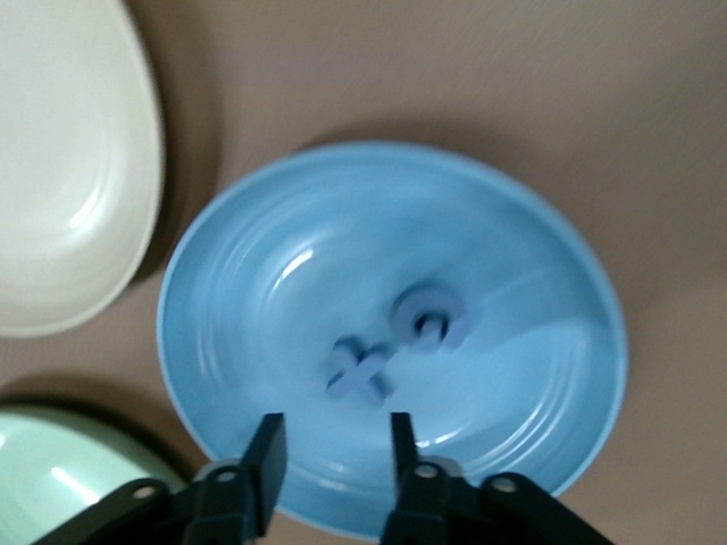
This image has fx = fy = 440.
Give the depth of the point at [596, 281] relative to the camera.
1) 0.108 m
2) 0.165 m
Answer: 2
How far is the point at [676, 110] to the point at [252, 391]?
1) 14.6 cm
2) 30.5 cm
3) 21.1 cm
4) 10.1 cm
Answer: 3
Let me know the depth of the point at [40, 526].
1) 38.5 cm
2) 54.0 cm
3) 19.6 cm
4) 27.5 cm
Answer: 4
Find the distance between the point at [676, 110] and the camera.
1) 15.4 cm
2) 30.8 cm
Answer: 1
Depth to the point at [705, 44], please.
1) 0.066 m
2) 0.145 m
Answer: 2
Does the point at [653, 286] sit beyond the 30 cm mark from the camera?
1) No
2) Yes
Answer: 1
